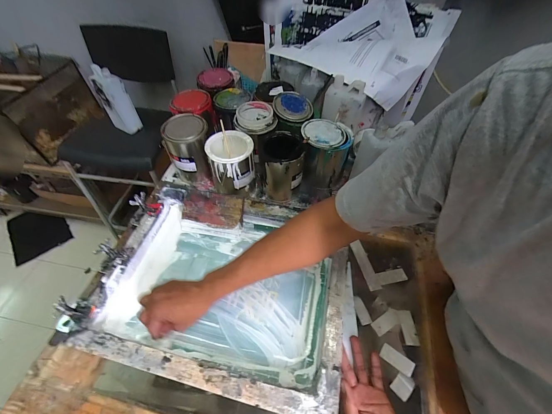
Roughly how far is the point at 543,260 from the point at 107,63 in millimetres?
1527

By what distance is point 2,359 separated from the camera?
1205 mm

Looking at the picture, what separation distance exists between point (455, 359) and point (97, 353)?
615mm

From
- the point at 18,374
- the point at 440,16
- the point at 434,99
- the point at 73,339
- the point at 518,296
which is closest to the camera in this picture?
the point at 518,296

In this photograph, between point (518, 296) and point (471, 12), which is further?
point (471, 12)

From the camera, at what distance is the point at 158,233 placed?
23.60 inches

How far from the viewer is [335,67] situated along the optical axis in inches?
25.28

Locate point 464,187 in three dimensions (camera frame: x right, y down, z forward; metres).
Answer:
(0.173, -0.018, 0.234)

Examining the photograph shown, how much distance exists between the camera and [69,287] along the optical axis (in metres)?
1.420

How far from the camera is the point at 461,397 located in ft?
1.401

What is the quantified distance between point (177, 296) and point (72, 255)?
1.466 meters

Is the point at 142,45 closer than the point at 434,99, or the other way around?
the point at 434,99

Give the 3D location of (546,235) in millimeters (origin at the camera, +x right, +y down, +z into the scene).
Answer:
(200, 21, 189)

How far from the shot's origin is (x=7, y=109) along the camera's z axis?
3.272 ft

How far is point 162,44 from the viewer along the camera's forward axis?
964mm

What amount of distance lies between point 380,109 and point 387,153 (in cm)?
44.6

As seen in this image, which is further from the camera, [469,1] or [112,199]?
[112,199]

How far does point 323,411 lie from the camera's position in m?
0.353

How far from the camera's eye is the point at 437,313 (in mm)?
501

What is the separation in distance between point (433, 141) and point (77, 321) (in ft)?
1.982

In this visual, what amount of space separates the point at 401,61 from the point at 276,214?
1.627 feet

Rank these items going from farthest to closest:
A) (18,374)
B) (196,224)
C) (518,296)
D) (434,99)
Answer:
(18,374) → (434,99) → (196,224) → (518,296)

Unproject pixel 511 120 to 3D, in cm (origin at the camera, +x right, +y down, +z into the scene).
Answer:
(17.9, -6.6, 19.5)
